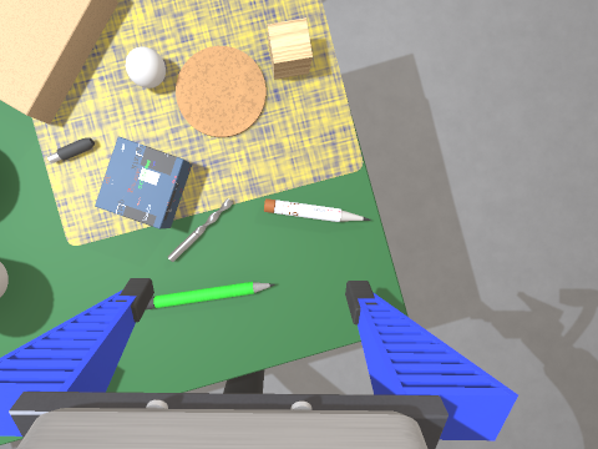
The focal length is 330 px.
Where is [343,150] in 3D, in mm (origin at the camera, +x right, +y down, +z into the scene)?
(49, -84, 382)

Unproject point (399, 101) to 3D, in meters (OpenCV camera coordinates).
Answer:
(0.329, -0.406, 1.130)

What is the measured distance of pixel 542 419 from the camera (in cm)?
119.2

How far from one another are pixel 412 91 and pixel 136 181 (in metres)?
1.04

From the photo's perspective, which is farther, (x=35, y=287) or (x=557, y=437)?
(x=557, y=437)

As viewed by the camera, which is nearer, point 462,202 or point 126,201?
point 126,201

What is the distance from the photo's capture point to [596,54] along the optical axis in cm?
117.1

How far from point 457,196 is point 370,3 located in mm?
698

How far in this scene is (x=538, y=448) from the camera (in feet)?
3.92

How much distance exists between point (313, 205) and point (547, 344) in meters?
1.23

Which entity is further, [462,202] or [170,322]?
[462,202]

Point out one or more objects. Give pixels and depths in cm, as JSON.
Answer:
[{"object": "plug", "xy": [71, 150], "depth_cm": 34.9}, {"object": "block", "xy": [289, 48], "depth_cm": 33.6}, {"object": "coaster", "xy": [221, 91], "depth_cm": 36.7}, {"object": "ball", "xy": [145, 67], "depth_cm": 32.9}, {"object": "marker", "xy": [206, 294], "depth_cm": 36.3}, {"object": "box", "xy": [143, 183], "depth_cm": 33.3}]

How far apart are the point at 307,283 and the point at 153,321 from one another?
181mm

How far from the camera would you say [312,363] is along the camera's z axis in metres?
1.13

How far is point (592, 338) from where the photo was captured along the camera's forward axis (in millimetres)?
1196

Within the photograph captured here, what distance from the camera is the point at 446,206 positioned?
1.15 m

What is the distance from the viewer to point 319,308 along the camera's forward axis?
1.266 ft

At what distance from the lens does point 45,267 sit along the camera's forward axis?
36.3 centimetres
